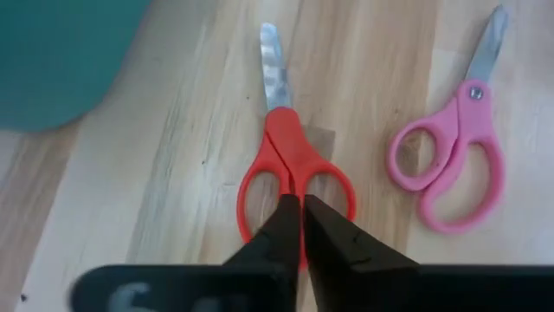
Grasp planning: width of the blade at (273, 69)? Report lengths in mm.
11 millimeters
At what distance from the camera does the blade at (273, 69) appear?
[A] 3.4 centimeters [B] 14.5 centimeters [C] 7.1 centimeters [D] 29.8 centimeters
B
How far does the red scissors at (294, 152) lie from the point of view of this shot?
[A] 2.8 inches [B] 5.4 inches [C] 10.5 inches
B
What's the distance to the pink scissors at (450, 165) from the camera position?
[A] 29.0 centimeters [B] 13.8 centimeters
B
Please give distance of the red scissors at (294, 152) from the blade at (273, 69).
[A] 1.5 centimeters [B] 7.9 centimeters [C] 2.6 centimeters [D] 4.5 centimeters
D
